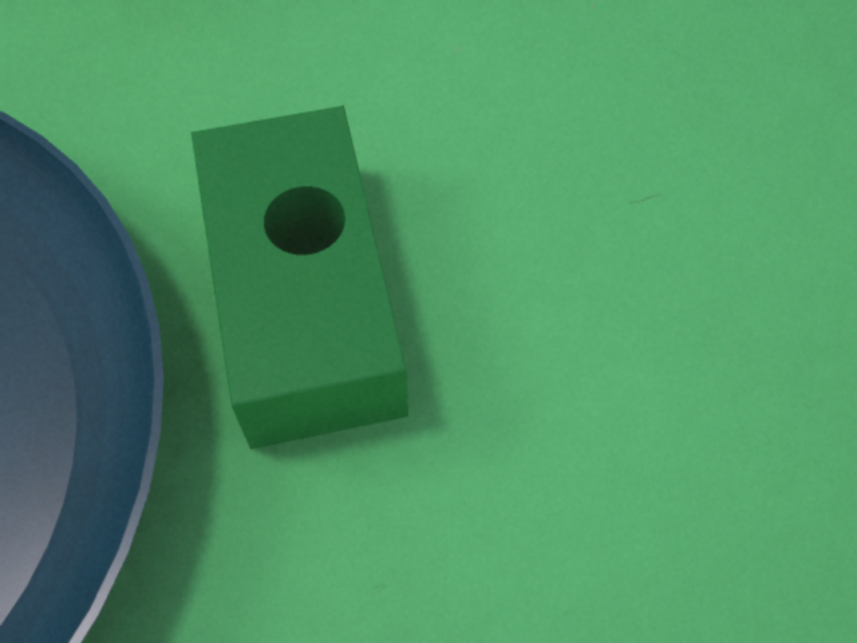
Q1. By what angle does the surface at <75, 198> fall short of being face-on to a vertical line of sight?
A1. Approx. 52°.

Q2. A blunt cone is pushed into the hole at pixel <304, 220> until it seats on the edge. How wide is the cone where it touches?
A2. Approx. 2.3 cm.

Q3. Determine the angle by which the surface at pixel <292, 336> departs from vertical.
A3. Approx. 90°.

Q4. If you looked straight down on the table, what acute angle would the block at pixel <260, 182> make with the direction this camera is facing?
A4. Approx. 13°.

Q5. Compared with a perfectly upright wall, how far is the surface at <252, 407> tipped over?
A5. Approx. 1°.

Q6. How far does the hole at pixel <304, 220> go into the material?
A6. Approx. 3.0 cm.

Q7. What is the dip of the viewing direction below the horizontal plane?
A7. Approx. 63°.

